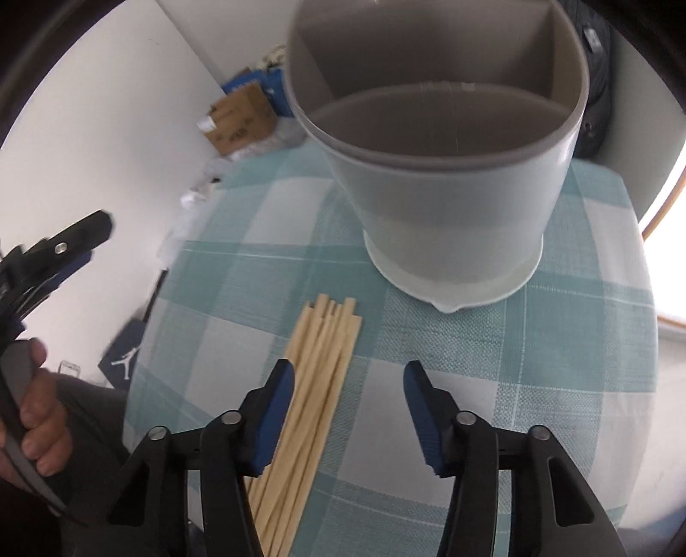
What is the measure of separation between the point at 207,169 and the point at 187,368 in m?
1.073

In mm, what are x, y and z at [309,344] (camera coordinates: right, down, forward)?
(-25, 28, 153)

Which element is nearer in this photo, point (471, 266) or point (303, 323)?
point (471, 266)

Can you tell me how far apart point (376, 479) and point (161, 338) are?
217mm

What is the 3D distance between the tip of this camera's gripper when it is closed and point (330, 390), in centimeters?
2.1

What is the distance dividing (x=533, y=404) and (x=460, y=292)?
7.1 centimetres

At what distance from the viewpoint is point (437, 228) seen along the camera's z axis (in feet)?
0.259

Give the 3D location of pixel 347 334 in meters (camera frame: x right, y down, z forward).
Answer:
(-0.002, 0.021, 0.148)

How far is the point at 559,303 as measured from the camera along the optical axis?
0.116 m

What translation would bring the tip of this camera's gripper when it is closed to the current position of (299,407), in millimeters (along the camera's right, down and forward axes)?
(-31, 26, 10)

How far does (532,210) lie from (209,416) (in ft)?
0.700

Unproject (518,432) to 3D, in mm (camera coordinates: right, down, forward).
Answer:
(57, 46, 68)

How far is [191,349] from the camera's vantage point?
7.24 inches

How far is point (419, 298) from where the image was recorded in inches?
5.23

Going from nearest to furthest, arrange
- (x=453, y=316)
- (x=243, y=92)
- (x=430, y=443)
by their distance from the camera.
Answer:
(x=430, y=443), (x=453, y=316), (x=243, y=92)

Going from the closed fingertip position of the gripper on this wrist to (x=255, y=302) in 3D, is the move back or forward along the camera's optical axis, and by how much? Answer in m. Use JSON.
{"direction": "forward", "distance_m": 0.052}

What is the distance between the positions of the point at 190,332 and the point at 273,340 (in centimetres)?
8.9

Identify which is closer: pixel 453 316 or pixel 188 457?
pixel 188 457

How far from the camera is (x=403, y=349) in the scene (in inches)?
5.41

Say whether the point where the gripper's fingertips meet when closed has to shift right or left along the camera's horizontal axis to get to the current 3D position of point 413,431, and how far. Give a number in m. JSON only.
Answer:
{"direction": "right", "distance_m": 0.030}

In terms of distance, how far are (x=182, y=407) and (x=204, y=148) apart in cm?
114.5

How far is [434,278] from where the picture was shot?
11.4cm

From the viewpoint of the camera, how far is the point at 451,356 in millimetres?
127

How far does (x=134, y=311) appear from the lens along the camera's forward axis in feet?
2.440

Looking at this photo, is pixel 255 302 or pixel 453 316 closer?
pixel 453 316

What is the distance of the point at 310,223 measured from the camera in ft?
0.642

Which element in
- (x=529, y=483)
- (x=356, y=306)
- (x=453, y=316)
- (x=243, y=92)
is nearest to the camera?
(x=529, y=483)
